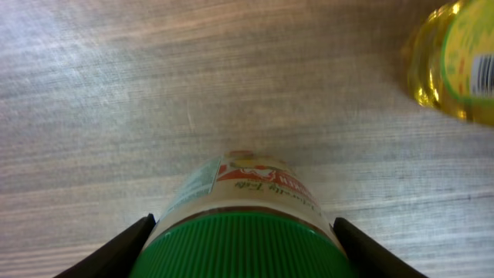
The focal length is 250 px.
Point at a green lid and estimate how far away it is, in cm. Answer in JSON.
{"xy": [228, 244], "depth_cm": 5.9}
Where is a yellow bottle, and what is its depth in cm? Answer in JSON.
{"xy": [451, 55], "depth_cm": 11.3}
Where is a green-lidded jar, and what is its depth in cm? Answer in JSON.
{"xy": [242, 227], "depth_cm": 6.3}
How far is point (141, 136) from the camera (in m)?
0.162
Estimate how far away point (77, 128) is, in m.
0.163
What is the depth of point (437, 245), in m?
0.174
